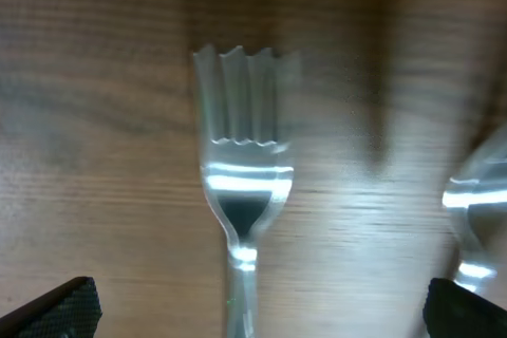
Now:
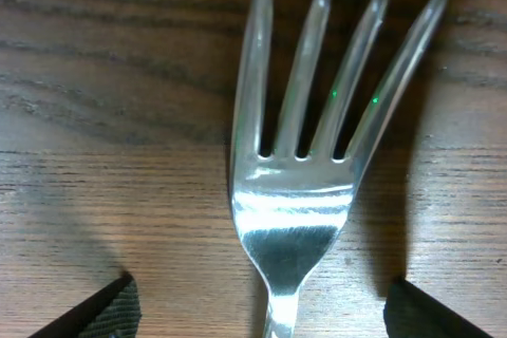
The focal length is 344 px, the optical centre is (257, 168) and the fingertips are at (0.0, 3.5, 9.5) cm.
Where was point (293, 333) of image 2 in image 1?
[256, 283]
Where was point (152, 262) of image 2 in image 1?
[151, 222]
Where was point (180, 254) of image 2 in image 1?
[172, 215]
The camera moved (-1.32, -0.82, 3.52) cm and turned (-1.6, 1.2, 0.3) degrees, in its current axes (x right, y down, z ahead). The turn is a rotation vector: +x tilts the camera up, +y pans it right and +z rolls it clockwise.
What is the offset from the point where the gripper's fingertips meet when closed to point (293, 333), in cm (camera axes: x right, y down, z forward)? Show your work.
In image 1: (256, 283)
Lens distortion: small
Corrected for the turn = (256, 283) rotated by (1.6, -1.2, -0.3) degrees = (249, 272)
Parallax in y = 272 − 333 = -61 px
Pixels from centre = 272 − 168 = 104 px
Depth = (focal length × move down − pixels from centre × move ahead) / parallax = (344 × (-0.82) − 104 × 3.52) / (-61) = (-282.08 − 366.08) / (-61) = -648.16 / (-61) = 10.6 cm
Right of the camera = (x − centre x) × depth / focal length = (293 − 257) × 10.6 / 344 = 1.1 cm
Down from the camera = (y − centre y) × depth / focal length = (333 − 168) × 10.6 / 344 = 5.1 cm
Offset = (right, down, depth) − fingertips = (1.1, 5.1, 10.6) − (0.0, 3.5, 9.5) = (1.1, 1.6, 1.1) cm
Between the fingers? no
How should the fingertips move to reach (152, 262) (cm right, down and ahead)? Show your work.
In image 1: (151, 222)
Lens distortion: small
Corrected for the turn = (151, 222) rotated by (1.6, -1.2, -0.3) degrees = (144, 213)
Parallax in y = 213 − 262 = -49 px
Pixels from centre = 213 − 168 = 45 px
Depth = (focal length × move down − pixels from centre × move ahead) / parallax = (344 × (-0.82) − 45 × 3.52) / (-49) = (-282.08 − 158.4) / (-49) = -440.48 / (-49) = 9.0 cm
Right of the camera = (x − centre x) × depth / focal length = (152 − 257) × 9.0 / 344 = -2.7 cm
Down from the camera = (y − centre y) × depth / focal length = (262 − 168) × 9.0 / 344 = 2.5 cm
Offset = (right, down, depth) − fingertips = (-2.7, 2.5, 9.0) − (0.0, 3.5, 9.5) = (-2.7, -1.0, -0.5) cm
Between the fingers? maybe
